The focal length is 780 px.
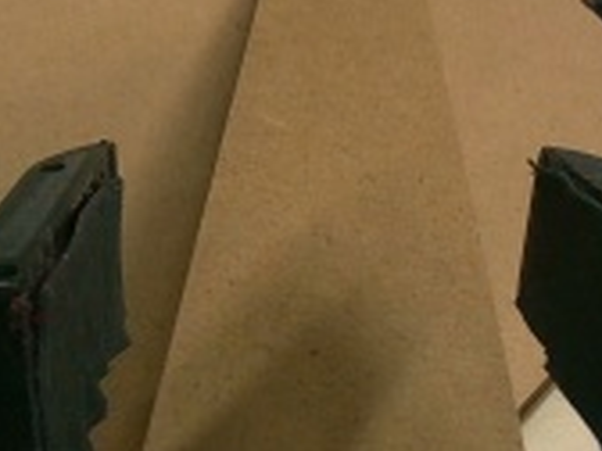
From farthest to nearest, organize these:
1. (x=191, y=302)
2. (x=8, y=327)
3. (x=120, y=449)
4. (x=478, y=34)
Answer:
(x=478, y=34), (x=120, y=449), (x=191, y=302), (x=8, y=327)

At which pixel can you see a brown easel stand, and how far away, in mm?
(338, 288), 132 mm

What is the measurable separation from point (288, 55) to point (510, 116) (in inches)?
2.80

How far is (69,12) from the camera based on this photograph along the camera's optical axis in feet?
0.62

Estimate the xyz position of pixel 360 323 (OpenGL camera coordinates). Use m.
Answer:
(0.009, -0.016, -0.127)

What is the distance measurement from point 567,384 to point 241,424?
0.04m

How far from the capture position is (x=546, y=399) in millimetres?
180

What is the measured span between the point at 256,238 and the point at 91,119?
0.215 feet

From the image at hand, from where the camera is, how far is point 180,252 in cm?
17.0

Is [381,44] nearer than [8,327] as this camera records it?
No

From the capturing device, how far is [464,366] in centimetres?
12.6

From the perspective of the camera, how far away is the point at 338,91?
0.17 m

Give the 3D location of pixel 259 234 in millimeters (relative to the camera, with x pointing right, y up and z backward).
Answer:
(-7, -1, -136)

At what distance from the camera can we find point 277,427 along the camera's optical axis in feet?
0.34

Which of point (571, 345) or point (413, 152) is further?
point (413, 152)

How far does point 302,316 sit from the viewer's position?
4.86 inches

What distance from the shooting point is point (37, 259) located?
2.99 inches

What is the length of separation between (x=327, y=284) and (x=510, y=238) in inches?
3.16
